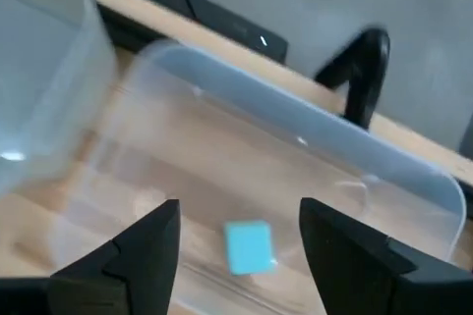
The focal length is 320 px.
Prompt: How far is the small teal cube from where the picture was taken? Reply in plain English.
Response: The small teal cube appears at a camera distance of 21.8 centimetres.

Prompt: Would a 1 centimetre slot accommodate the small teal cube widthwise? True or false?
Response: false

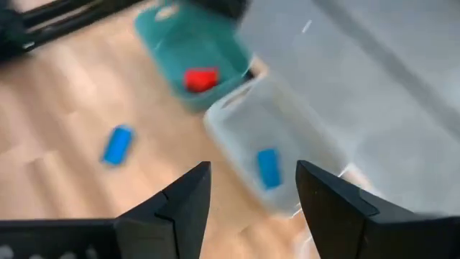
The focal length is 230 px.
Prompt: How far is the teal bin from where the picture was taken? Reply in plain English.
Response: The teal bin appears at a camera distance of 49.3 centimetres.

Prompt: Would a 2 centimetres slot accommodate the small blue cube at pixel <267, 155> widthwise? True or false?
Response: false

